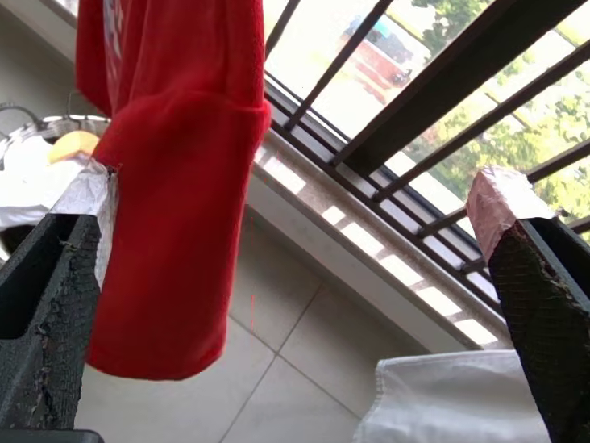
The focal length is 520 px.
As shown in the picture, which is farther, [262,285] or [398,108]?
[262,285]

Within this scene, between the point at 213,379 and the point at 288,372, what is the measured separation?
169 mm

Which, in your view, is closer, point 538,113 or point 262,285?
point 538,113

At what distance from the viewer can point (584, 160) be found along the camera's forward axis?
30.24 inches

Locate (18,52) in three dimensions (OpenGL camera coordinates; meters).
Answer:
(-0.703, 0.428, -1.258)

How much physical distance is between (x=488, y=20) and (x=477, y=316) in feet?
1.84

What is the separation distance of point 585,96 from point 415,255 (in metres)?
0.42

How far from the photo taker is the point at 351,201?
1.04 m

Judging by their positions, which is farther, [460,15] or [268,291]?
[268,291]

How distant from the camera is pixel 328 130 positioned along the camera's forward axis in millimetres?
1066

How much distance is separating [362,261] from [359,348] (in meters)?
0.29

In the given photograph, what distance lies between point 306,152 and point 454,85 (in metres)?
0.36

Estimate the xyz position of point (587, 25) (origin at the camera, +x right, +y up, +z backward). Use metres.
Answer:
(0.347, 0.235, -0.650)

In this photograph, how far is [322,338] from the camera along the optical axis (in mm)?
1233

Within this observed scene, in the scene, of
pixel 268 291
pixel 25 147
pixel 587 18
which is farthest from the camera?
pixel 268 291

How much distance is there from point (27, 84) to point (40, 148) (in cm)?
43.2

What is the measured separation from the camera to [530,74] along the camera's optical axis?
733 mm

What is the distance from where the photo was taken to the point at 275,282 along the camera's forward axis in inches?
49.32

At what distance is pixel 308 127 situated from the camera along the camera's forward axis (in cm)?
107.5

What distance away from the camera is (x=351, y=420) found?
1193 mm

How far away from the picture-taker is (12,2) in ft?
3.95

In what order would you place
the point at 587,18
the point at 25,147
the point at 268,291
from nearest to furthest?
the point at 587,18, the point at 25,147, the point at 268,291

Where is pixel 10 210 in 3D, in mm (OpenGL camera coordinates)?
(-483, 19, -849)
